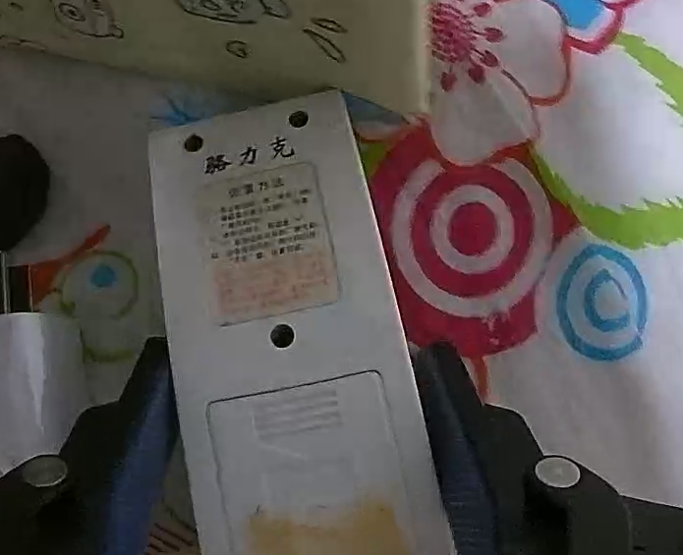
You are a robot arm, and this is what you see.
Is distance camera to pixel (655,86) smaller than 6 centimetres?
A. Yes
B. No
B
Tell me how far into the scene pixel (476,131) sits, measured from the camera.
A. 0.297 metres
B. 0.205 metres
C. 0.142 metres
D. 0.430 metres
C
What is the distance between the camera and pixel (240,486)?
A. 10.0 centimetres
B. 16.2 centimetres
A
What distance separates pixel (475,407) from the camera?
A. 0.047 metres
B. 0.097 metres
B
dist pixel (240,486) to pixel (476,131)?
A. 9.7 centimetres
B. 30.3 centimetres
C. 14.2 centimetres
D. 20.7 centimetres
A
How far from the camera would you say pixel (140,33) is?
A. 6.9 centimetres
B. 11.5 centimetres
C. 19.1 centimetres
B
